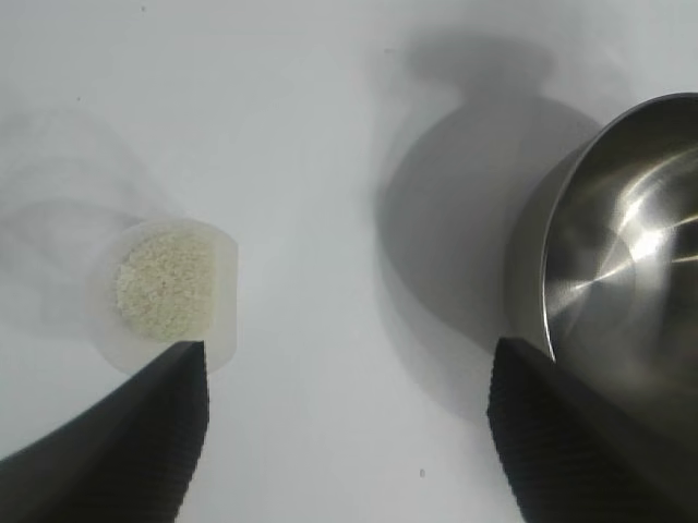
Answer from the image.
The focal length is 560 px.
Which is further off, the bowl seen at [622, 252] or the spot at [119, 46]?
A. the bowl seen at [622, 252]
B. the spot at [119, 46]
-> A
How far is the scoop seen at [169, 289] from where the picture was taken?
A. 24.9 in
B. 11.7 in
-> B
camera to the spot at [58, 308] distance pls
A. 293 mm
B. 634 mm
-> A
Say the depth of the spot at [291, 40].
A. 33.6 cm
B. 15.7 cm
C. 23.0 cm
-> A
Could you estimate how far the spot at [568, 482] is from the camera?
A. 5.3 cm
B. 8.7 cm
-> B
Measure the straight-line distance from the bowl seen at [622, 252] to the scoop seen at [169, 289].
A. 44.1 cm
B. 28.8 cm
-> B
